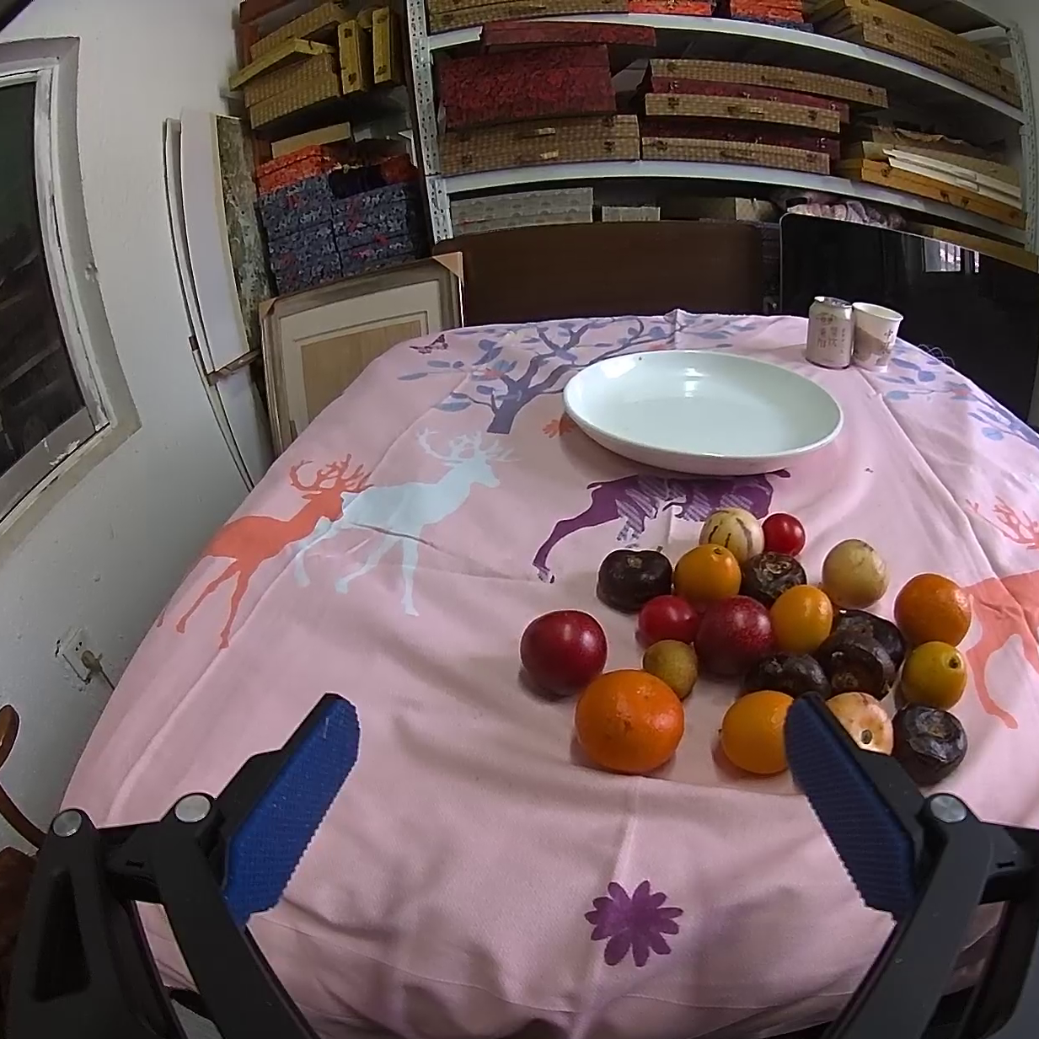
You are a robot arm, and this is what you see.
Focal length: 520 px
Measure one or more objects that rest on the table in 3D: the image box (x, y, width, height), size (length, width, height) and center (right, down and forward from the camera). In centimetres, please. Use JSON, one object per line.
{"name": "orange fruit", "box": [575, 670, 109, 104], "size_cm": [4.1, 3.3, 3.0], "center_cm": [4.4, 8.5, 19.6]}

